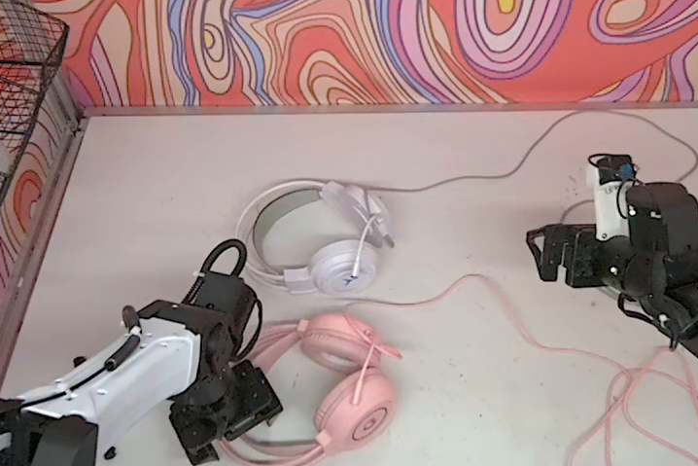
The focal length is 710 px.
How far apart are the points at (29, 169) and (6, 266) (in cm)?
16.6
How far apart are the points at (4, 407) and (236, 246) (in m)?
0.382
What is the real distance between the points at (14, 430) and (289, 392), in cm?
46.9
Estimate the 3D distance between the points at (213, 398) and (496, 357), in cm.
38.7
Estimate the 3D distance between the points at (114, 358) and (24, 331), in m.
0.516
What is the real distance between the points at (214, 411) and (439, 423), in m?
0.292
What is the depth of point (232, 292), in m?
0.750
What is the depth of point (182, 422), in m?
0.788
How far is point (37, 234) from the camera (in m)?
1.115
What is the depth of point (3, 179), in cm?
73.2
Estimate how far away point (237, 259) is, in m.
0.851
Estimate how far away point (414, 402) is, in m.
0.913
